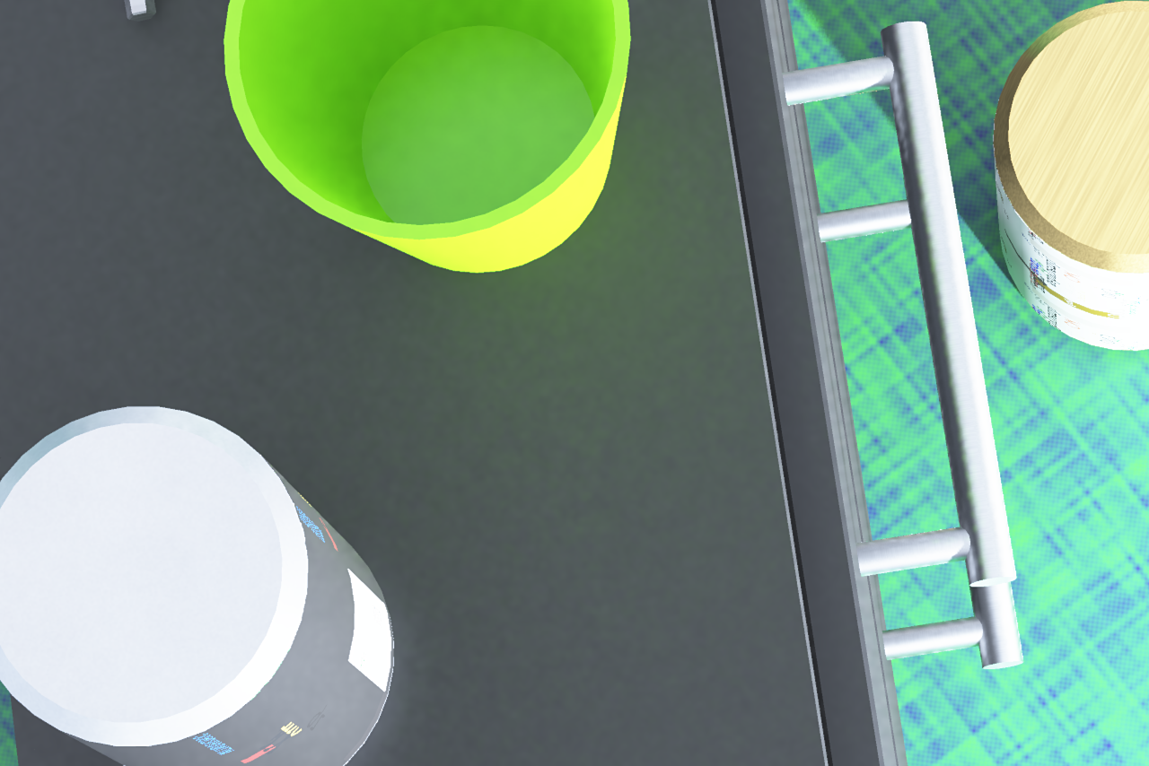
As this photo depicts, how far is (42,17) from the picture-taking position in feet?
3.343

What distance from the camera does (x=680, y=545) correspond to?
98.0cm

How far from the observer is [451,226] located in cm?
91.0

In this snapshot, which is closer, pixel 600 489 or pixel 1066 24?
pixel 600 489

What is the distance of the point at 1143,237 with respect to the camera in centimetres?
118.7

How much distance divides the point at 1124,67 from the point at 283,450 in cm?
30.7

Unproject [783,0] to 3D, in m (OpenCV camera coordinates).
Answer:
(0.057, -0.104, 1.239)

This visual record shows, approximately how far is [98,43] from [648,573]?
0.173 meters

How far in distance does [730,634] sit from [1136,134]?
0.273 m

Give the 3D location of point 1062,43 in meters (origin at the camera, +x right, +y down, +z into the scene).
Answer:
(0.129, -0.090, 1.199)

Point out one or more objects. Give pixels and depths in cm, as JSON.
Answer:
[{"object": "cup", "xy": [435, 116], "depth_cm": 100.0}]

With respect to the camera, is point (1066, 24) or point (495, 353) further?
point (1066, 24)

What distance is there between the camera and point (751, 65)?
1019 millimetres

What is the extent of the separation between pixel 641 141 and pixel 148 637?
7.63 inches

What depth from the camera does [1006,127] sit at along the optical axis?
3.927ft

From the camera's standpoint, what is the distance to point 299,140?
37.42 inches

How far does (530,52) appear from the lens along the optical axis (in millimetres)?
1001
